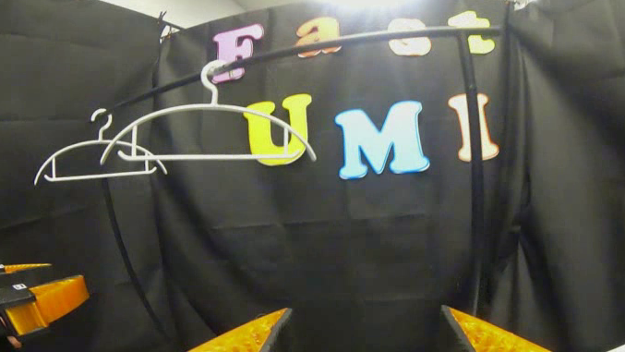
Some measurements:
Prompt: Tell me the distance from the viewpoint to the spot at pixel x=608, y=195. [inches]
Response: 18.7 inches

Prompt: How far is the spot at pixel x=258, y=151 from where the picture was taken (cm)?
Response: 113.5 centimeters

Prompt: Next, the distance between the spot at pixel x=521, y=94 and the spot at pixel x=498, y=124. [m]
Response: 0.162 meters

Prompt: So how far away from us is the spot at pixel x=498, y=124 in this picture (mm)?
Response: 904 millimeters

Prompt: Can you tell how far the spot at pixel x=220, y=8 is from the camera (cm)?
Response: 243.4 centimeters

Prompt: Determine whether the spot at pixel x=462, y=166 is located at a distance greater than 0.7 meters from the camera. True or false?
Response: true

